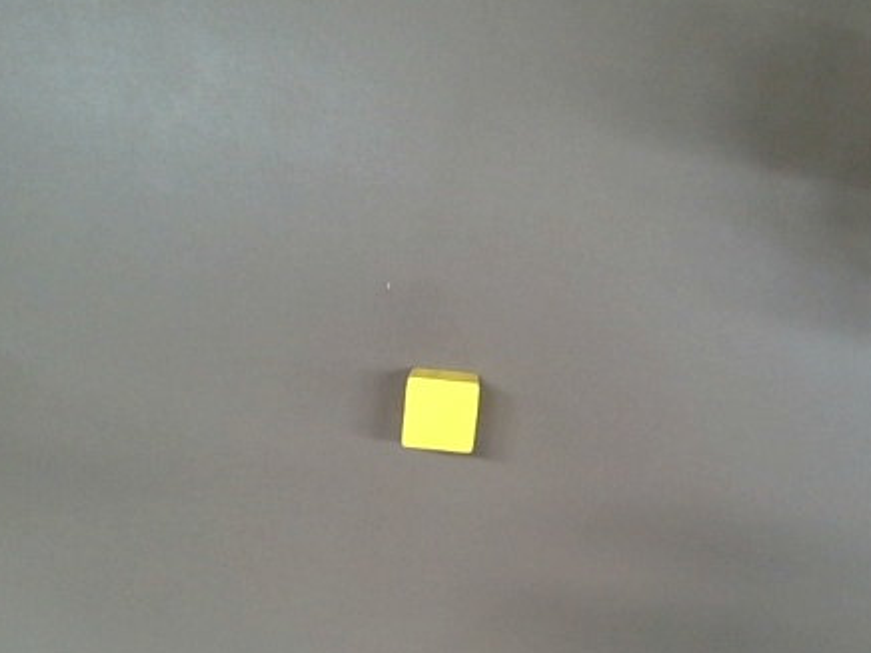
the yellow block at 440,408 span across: 4.9 centimetres.
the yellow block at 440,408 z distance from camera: 52.7 centimetres.
